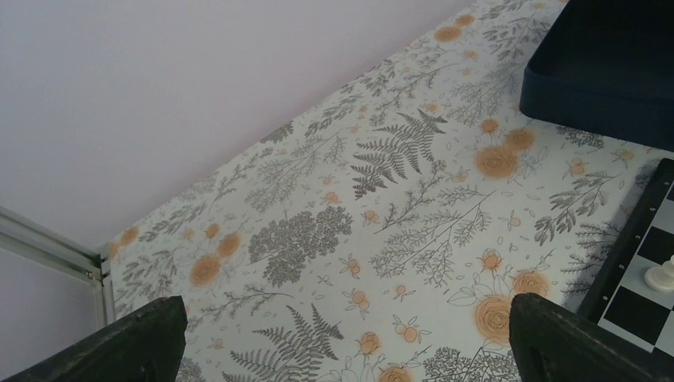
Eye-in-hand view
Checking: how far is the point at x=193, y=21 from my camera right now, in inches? The depth is 15.9in.
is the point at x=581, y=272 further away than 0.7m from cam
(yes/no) no
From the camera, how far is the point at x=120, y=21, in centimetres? Roughly 37.1cm from the viewpoint.
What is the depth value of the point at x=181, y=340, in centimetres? The depth is 9.6cm.
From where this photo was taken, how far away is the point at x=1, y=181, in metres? Its depth is about 0.409m.
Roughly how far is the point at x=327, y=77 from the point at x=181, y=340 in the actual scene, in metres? They're about 0.497m apart.
